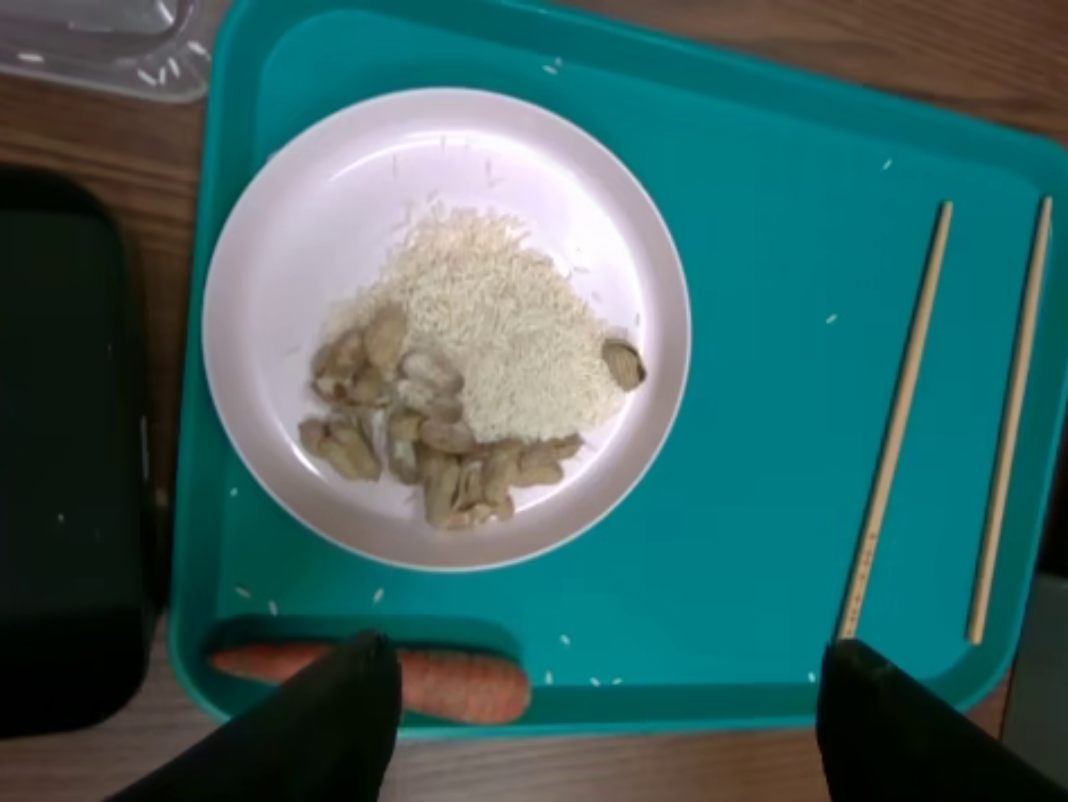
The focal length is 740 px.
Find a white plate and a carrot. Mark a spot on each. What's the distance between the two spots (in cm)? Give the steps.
White plate: at (466, 147), depth ~ 28.6 cm
Carrot: at (466, 687), depth ~ 30.3 cm
Gap across the image ~ 21.8 cm
Depth gap = 30.3 - 28.6 = 1.7 cm
Total distance = sqrt(gap across the image**2 + depth gap**2) = sqrt(21.8**2 + 1.7**2) = 21.9 cm
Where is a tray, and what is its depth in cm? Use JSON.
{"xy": [667, 622], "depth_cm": 34.9}
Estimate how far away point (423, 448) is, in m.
0.29
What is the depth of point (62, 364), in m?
0.26
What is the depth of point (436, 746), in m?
0.33
